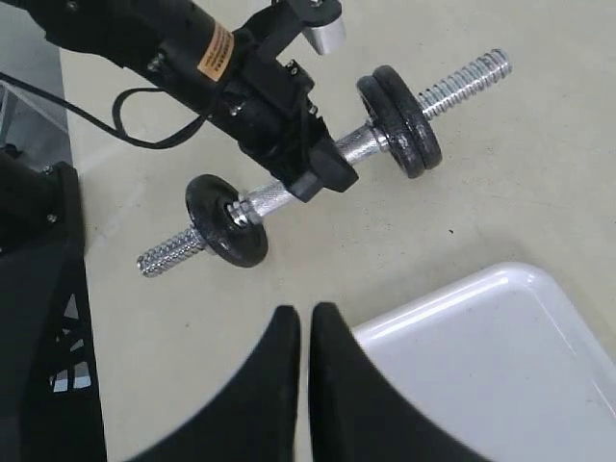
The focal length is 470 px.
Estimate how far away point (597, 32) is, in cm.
45.2
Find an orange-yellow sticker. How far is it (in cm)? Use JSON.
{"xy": [218, 52], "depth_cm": 28.2}
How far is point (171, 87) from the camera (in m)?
0.286
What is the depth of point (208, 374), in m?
0.409
